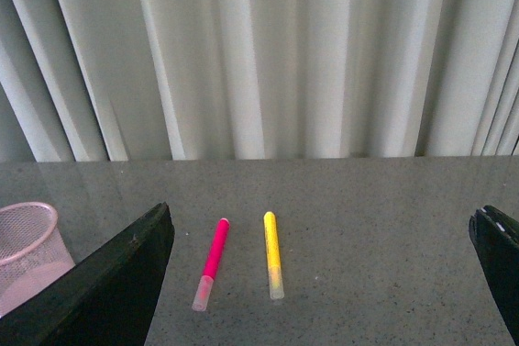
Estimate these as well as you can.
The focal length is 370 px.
- Where do I need to move, side to side and up and down, to be pointing at the pink pen, in inches? Reply in plain English.
- 3.8 in to the left and 11.4 in down in the gripper's own frame.
- The yellow marker, left or right of the fingertips, and how much, in inches? Reply in plain English.
- Around 1.0 in to the left.
- what is distance of the yellow marker to the camera
Give it in inches. Reply in plain English.
- 17.4 in, roughly.
- How far ahead of the fingertips, in the direction they point, is the pink pen, in inches? Reply in plain English.
- Around 9.1 in forward.
- For pointing straight at the yellow marker, is the needed shift up or down in the camera frame? Reply in plain English.
- Down, as the camera sees it.
